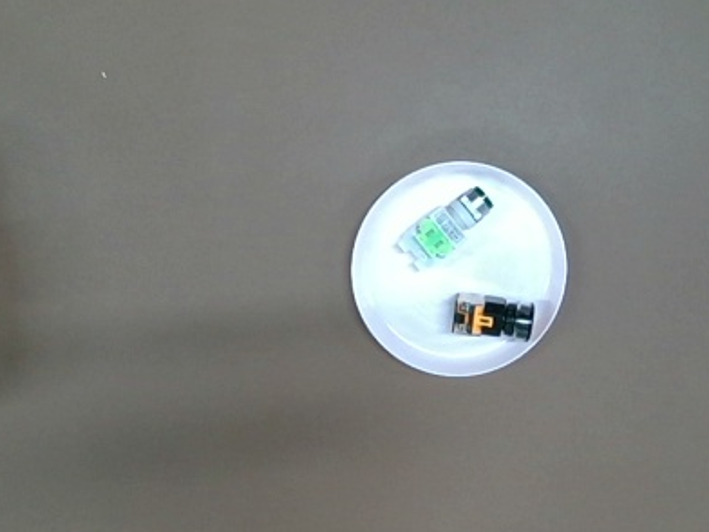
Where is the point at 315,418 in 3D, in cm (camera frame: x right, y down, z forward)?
(-3.5, 14.0, 63.4)

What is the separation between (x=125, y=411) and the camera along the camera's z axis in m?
0.642

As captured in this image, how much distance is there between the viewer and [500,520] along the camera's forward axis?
24.93 inches

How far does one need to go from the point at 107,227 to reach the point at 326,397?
0.245 metres

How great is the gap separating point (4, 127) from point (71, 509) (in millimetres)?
350

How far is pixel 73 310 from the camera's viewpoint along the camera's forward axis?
2.088ft

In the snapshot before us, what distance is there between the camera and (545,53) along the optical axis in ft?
1.960

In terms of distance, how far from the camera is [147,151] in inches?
24.46

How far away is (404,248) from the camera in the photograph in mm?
612

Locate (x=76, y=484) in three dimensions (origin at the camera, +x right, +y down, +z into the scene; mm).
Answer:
(-259, 204, 650)

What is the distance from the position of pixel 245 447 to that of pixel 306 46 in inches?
14.12

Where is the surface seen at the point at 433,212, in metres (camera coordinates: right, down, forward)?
(0.066, -0.043, 0.584)

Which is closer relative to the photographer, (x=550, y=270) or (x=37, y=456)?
(x=550, y=270)

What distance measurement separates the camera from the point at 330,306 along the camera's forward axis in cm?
62.5

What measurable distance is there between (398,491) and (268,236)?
262mm

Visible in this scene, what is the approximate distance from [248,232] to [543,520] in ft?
1.242

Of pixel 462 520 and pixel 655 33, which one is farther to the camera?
pixel 462 520

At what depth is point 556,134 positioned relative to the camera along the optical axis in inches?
23.72

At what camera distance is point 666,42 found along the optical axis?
591 mm

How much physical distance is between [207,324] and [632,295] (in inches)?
14.95

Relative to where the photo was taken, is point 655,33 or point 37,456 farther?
point 37,456
